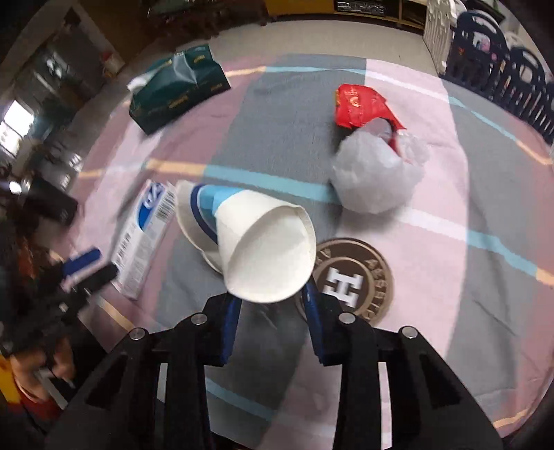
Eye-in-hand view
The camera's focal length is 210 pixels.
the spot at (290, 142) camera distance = 21.4cm
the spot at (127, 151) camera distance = 29.3cm
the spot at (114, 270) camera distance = 14.9cm
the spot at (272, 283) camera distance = 9.1cm
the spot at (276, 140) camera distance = 21.8cm
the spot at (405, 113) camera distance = 19.4cm
